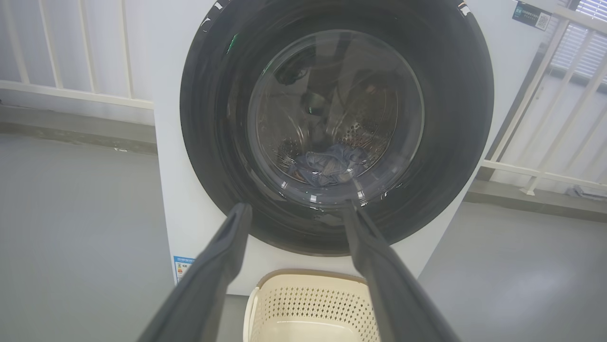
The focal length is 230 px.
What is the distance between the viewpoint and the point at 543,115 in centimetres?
131.2

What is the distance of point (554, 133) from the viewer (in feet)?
4.442

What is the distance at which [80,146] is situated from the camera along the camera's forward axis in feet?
3.546

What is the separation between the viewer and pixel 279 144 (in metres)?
0.436

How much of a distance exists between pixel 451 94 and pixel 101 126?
150.9cm

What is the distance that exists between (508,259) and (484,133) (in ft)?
3.119

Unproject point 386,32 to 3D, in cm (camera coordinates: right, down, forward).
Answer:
(11.2, -20.9, 31.3)

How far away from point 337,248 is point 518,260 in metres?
1.033

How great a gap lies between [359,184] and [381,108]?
16.0cm

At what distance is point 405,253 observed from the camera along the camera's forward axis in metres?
0.529

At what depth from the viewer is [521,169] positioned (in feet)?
4.687

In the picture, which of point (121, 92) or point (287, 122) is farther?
point (121, 92)

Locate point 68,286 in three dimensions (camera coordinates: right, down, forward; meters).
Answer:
(-0.575, 0.251, 0.522)

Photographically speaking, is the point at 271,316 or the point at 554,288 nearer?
the point at 271,316

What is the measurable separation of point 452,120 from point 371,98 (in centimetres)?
13.3

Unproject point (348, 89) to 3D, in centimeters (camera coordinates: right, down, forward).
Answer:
(7.4, -16.0, 39.0)

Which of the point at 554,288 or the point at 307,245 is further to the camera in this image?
the point at 554,288

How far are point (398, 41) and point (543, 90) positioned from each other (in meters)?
1.594

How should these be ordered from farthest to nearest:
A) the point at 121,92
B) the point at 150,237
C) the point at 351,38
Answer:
the point at 121,92 → the point at 150,237 → the point at 351,38

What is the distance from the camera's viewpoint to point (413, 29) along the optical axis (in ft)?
0.987

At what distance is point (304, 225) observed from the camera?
45.0cm

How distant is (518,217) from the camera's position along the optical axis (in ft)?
4.434

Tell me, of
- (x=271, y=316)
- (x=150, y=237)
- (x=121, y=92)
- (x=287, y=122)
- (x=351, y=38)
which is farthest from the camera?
(x=121, y=92)
